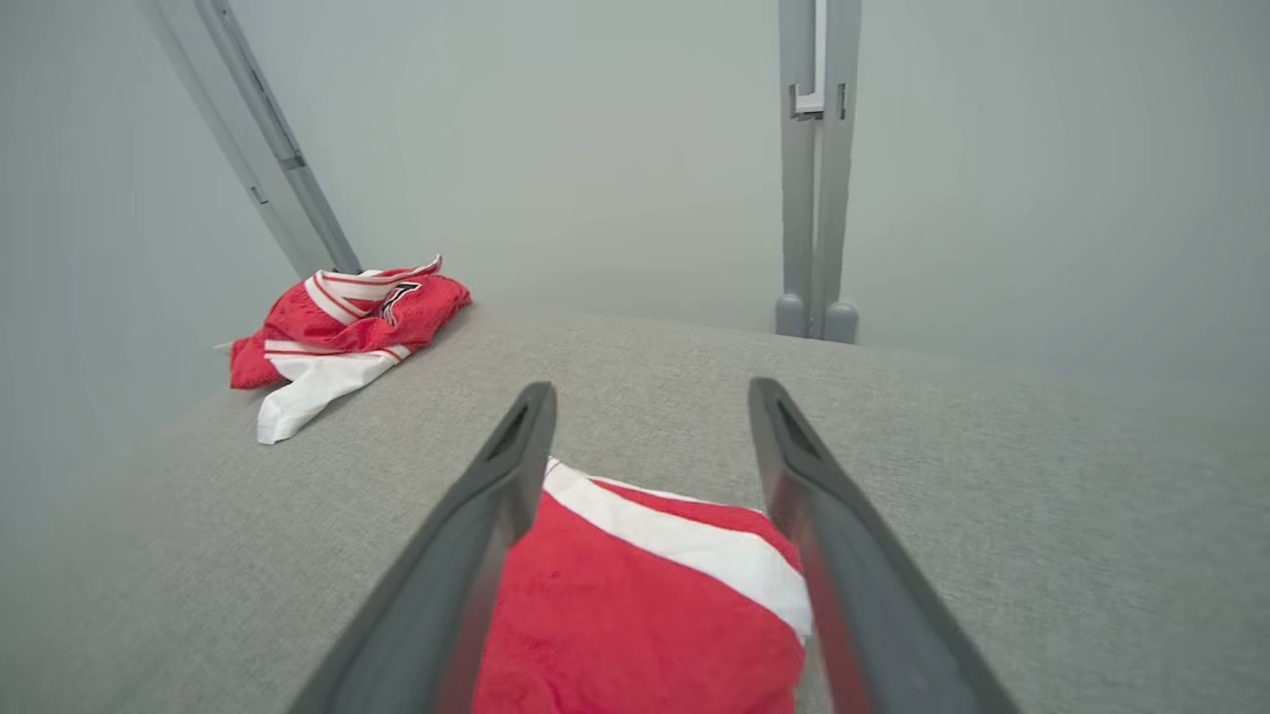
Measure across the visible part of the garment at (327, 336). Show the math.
Actual size ≈ 22.1 cm
Endpoints: (251, 388), (440, 261)
Size in the image = √((440 - 251)² + (388 - 261)²) = 228 px
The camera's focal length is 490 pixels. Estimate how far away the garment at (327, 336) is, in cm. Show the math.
Distance = focal length · actual size / size in the image = 490 · 22.1 / 228 = 47.5 cm
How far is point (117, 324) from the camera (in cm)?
81.3
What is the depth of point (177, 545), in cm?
31.9
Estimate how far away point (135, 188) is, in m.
0.813
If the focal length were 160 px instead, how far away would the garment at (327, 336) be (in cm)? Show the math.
Distance = focal length · actual size / size in the image = 160 · 22.1 / 228 = 15.5 cm
